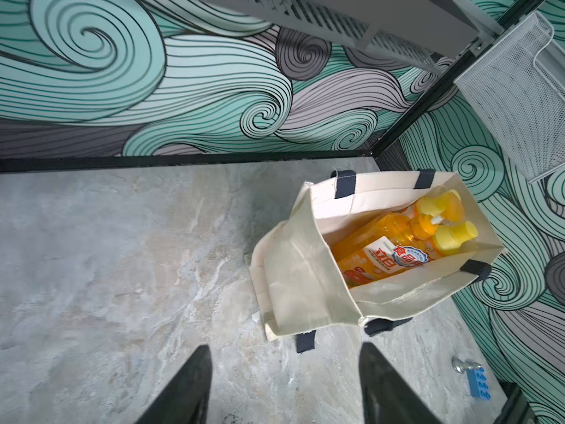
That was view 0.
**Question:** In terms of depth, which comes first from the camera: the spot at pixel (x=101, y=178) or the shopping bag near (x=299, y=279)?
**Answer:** the shopping bag near (x=299, y=279)

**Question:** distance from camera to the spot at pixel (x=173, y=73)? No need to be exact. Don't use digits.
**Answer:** three hundred eighty-three millimetres

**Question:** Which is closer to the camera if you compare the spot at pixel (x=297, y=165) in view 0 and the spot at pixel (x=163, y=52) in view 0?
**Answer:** the spot at pixel (x=163, y=52) in view 0

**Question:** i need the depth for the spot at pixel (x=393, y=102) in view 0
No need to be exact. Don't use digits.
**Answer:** six hundred eighty-three millimetres

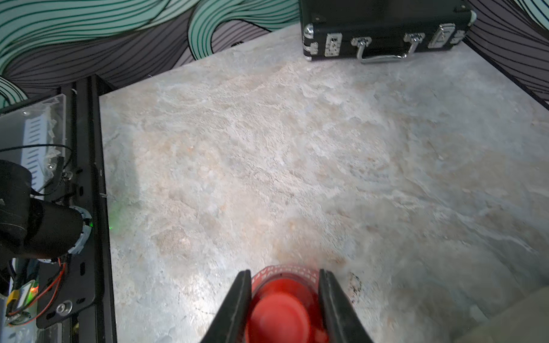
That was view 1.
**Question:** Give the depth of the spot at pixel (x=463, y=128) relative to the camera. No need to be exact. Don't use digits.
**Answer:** three hundred twenty-one millimetres

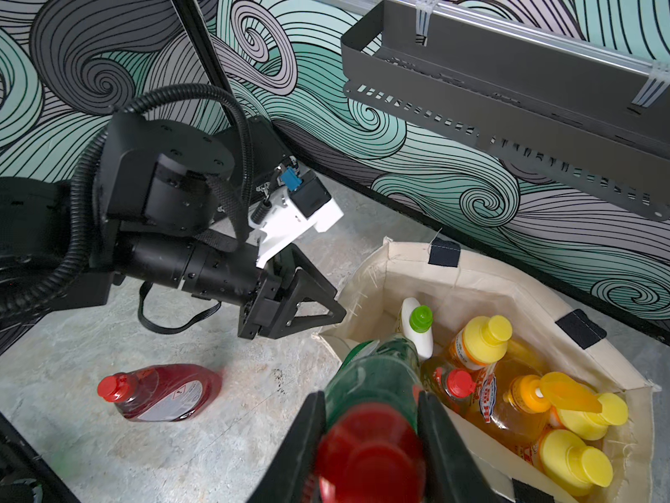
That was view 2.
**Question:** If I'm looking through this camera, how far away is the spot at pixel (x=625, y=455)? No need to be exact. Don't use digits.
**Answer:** two hundred thirty-six millimetres

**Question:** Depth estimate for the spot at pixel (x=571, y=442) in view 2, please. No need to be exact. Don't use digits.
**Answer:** two hundred sixty-five millimetres

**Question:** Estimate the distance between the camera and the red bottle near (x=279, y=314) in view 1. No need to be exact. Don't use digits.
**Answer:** seventy-four millimetres

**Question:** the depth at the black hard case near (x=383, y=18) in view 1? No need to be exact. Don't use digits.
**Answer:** three hundred forty-nine millimetres

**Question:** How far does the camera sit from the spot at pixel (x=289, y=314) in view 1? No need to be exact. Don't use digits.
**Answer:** seventy-three millimetres

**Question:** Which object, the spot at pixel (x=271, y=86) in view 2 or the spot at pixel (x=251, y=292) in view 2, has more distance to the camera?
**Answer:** the spot at pixel (x=271, y=86) in view 2

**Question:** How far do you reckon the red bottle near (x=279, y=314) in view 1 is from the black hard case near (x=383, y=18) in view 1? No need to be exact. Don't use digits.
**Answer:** four hundred fifty-one millimetres

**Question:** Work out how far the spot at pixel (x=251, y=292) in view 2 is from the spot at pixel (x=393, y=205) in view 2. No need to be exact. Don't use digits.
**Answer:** five hundred fourteen millimetres

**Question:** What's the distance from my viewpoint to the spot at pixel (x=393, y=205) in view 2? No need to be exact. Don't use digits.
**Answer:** seven hundred eight millimetres

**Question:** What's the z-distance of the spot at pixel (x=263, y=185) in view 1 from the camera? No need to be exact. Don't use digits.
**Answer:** three hundred eighteen millimetres

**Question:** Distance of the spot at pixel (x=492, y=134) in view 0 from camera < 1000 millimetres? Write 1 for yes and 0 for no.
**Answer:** 1

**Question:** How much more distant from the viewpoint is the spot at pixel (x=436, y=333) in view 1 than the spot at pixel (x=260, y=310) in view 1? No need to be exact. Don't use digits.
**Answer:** one hundred fifty millimetres

